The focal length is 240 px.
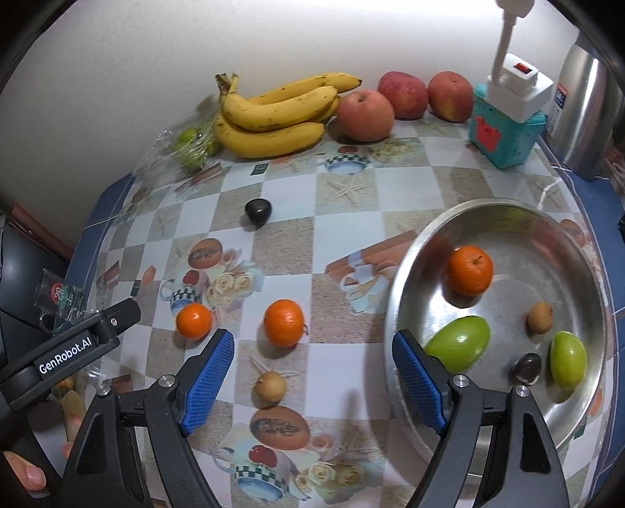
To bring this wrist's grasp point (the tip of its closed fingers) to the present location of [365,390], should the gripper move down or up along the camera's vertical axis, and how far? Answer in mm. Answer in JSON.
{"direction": "down", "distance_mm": 57}

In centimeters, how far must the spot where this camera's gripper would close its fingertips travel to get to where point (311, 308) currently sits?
7.5

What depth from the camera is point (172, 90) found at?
0.310 meters

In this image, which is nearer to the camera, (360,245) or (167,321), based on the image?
(360,245)

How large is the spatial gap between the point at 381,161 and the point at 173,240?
0.941 feet

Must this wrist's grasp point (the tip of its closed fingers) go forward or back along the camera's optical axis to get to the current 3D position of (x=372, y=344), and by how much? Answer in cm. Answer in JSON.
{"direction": "forward", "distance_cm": 5.0}

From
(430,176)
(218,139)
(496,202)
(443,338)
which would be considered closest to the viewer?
(443,338)

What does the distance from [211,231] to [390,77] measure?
321mm

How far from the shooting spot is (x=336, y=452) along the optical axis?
14.8 cm

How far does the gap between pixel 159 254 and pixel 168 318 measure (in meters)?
0.102

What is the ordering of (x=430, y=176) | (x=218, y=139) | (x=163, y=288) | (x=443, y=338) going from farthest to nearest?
1. (x=218, y=139)
2. (x=163, y=288)
3. (x=430, y=176)
4. (x=443, y=338)

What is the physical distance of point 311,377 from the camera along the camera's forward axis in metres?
0.180

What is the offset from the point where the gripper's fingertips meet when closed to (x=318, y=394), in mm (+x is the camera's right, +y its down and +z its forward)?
(5, 64, 43)

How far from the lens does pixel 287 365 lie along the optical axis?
18.9 cm

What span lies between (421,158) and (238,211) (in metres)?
0.228

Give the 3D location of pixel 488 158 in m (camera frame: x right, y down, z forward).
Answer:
(0.225, -0.140, 0.218)

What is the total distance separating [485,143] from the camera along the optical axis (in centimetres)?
20.7

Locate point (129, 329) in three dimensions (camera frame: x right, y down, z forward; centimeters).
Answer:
(-25.0, 8.4, 25.3)

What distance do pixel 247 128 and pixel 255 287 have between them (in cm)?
22.0

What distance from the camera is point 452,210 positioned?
0.558 feet

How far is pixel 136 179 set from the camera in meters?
0.435

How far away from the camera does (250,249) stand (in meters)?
0.247

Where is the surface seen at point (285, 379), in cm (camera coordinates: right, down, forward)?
(-2.1, 9.2, 18.4)

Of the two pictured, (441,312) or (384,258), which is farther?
(384,258)

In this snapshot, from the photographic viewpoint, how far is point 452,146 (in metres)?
0.239

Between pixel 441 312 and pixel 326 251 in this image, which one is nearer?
pixel 441 312

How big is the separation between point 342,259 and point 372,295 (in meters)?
0.043
